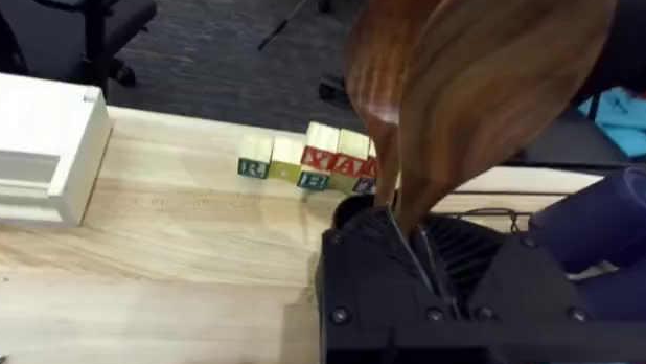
<question>How far do you reckon the surface at 579,254 is from the surface at 293,203?</question>
<answer>27.8 cm.</answer>
<question>From the camera, how far is the surface at 248,154?</question>
<answer>36.2 cm.</answer>
<question>please estimate depth for the surface at 579,254</question>
<answer>36.6 cm.</answer>
<question>How far do you reckon the surface at 248,154 is from the surface at 183,308?</question>
<answer>14.6 cm.</answer>
<question>Tell me the distance from the viewpoint to the surface at 293,203.</question>
<answer>38.0 cm.</answer>
<question>i need the depth for the surface at 183,308</question>
<answer>29.9 cm.</answer>
<question>Which of these is closer to the viewer: the surface at 252,260 or the surface at 252,66?</question>
<answer>The surface at 252,260.</answer>
